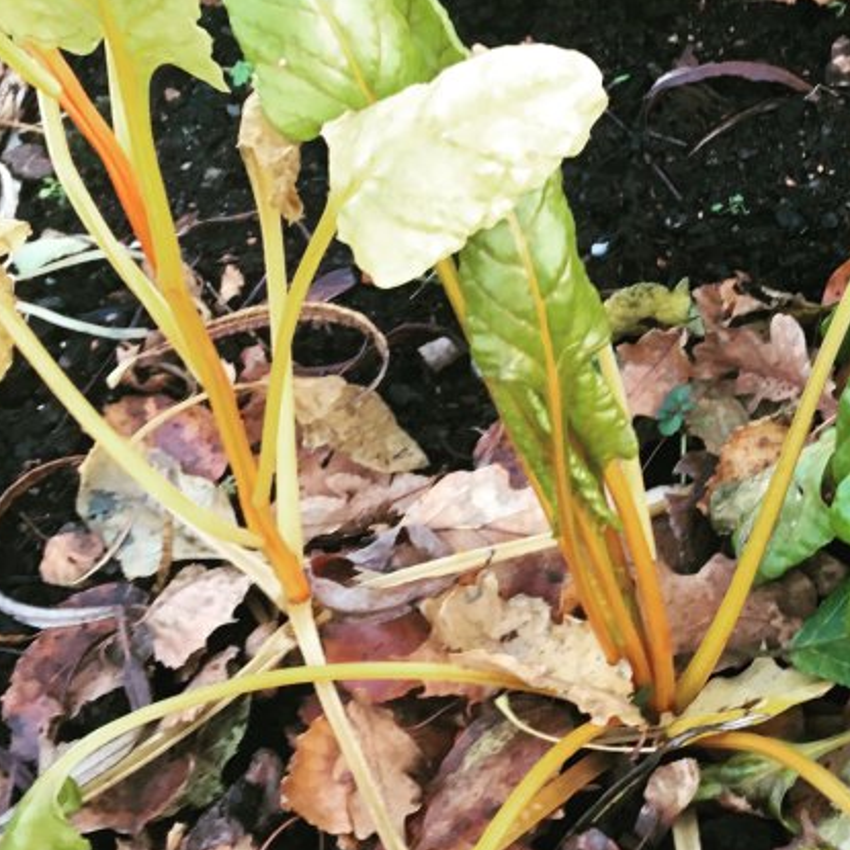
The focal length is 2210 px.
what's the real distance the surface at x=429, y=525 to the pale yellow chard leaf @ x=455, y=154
246 millimeters

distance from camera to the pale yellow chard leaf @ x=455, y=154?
949 millimeters

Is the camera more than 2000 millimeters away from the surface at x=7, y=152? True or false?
false

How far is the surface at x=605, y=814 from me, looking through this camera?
1090 millimeters

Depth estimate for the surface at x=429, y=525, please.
1124 millimeters

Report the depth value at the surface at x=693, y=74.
1130 millimeters

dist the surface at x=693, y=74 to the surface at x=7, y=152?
352 millimeters

